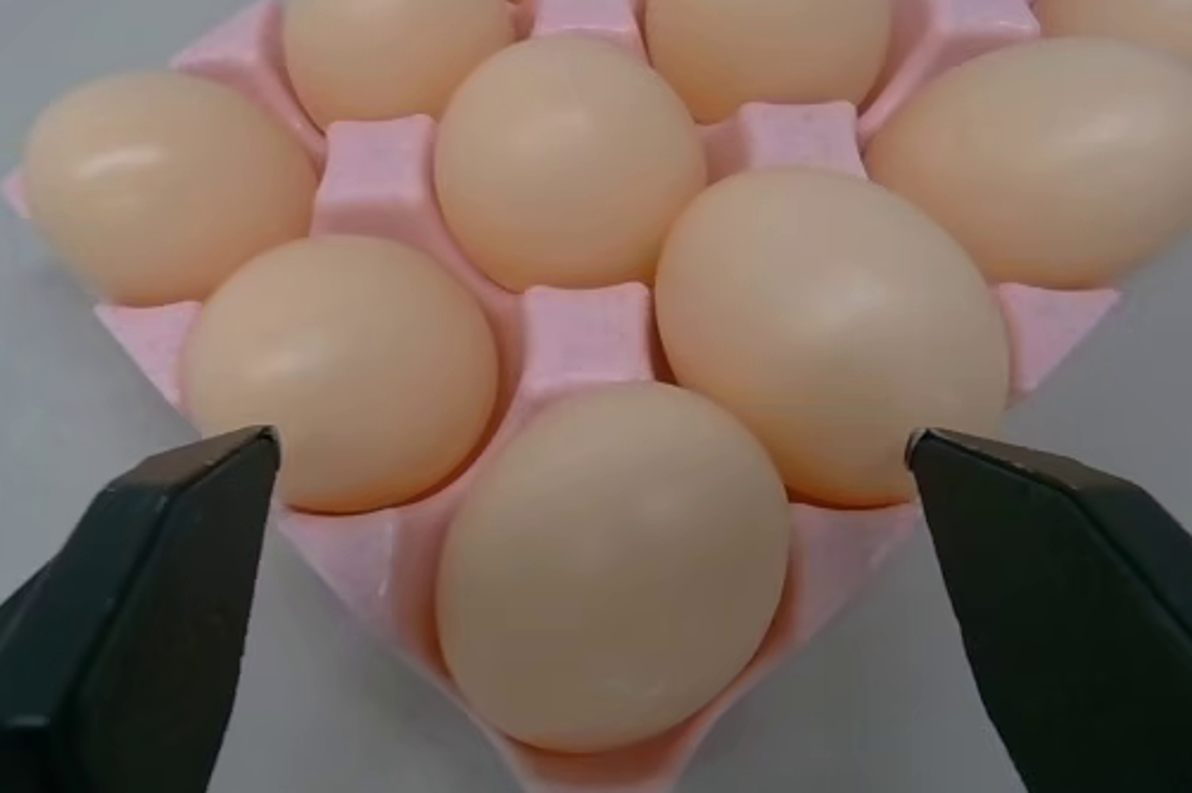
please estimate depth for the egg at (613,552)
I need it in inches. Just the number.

3.8

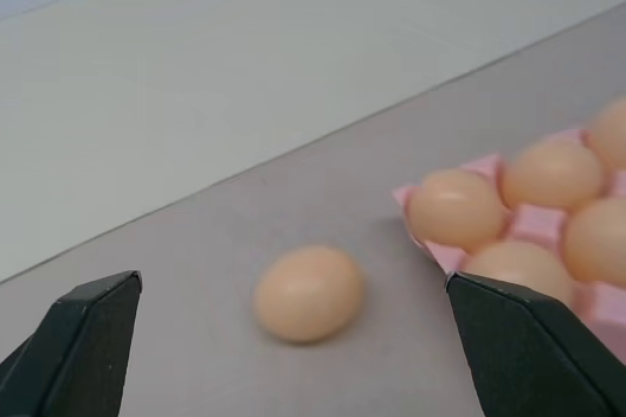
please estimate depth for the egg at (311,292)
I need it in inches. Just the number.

7.4

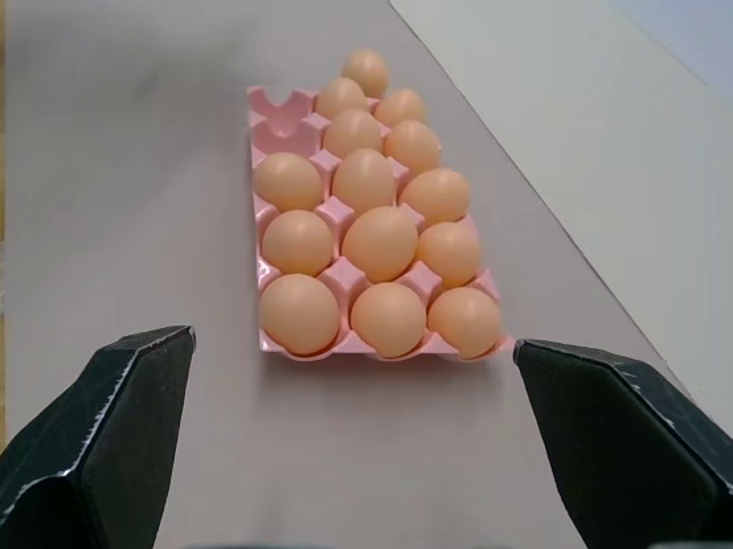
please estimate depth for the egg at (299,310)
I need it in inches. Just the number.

10.0

